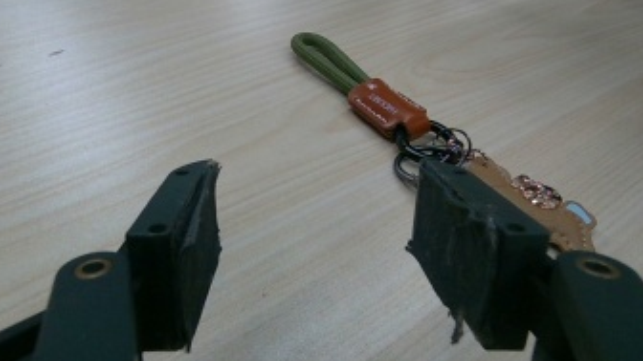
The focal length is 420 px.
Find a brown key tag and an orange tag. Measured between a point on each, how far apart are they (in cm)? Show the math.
Brown key tag: pixel (563, 216), depth ≈ 15.1 cm
Orange tag: pixel (383, 107), depth ≈ 19.3 cm
Offset across the image ≈ 7.2 cm
Depth offset = 19.3 - 15.1 = 4.2 cm
Straight-line distance = √(offset across the image² + depth offset²) = √(7.2² + 4.2²) = 8.3 cm
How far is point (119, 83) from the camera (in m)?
0.226
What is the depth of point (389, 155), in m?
0.186
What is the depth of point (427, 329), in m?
0.127
